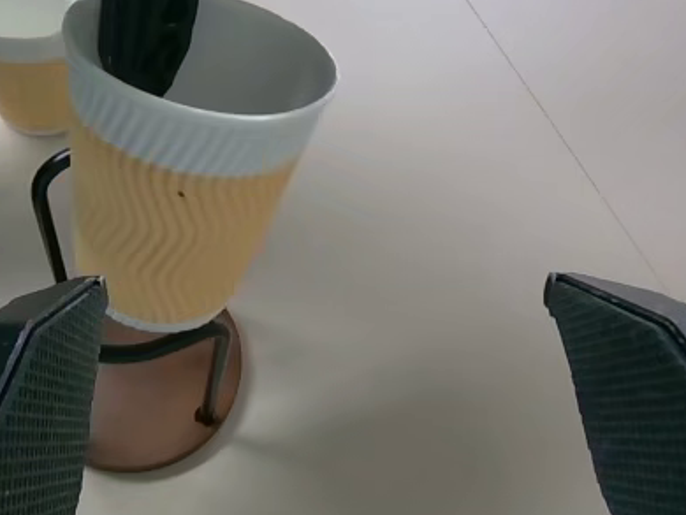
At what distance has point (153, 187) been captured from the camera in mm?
173

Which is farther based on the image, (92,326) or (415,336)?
(415,336)

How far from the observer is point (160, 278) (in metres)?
0.20

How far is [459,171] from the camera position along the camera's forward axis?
0.45 meters

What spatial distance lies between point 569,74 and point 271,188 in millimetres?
399

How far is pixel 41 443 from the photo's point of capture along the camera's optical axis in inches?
2.84

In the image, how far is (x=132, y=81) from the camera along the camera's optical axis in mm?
195

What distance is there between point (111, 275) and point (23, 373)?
0.455 ft

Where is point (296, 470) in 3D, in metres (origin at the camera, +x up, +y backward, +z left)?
(-0.101, -0.333, 0.023)

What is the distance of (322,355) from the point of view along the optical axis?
0.36 metres

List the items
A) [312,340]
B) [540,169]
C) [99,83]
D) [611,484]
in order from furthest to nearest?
[540,169] > [312,340] > [99,83] > [611,484]

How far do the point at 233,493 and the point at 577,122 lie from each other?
0.34 metres

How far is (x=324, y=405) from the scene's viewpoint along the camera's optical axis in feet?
1.16

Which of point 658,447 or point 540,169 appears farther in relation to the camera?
point 540,169

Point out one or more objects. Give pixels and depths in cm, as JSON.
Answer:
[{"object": "held cup", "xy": [183, 183], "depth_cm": 17.1}]

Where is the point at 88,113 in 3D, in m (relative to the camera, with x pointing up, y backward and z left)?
(0.036, -0.165, 0.063)

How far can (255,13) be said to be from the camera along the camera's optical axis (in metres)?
0.20

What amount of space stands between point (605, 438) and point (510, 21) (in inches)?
19.68
